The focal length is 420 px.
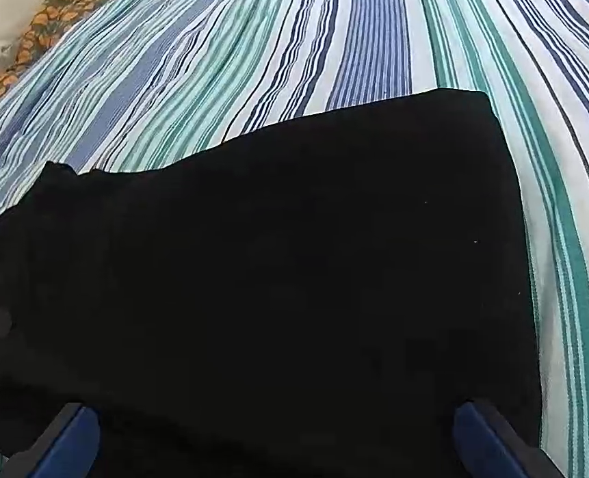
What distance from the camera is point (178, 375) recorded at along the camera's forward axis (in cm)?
14.2

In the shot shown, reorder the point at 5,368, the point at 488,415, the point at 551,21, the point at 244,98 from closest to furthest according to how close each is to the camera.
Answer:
1. the point at 488,415
2. the point at 5,368
3. the point at 551,21
4. the point at 244,98

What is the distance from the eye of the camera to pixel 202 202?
0.629ft

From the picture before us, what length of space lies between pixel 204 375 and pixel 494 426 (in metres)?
0.096

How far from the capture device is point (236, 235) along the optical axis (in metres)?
0.173

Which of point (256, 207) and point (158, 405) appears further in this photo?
point (256, 207)

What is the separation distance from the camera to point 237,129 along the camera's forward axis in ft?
0.912

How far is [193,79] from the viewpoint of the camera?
0.394 m

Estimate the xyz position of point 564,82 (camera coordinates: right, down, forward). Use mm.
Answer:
(146, -88, 184)

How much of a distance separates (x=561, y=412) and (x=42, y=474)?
0.137 meters

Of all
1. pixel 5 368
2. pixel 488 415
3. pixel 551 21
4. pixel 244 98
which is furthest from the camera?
pixel 244 98

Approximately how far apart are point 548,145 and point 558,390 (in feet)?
0.361

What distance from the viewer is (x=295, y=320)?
0.462 feet

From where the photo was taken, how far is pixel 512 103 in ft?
0.617

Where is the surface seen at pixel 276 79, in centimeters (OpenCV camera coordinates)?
(-1.3, -12.7, 31.9)

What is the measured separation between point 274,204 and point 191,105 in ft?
0.718

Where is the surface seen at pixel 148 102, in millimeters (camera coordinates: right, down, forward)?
(-151, -147, 412)

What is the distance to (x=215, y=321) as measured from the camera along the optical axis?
0.497 feet

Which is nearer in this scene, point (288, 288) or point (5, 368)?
point (288, 288)

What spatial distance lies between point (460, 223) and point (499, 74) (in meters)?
0.124

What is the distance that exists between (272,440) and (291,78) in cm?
26.6

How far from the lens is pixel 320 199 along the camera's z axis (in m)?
0.169

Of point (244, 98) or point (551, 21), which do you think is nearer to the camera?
point (551, 21)
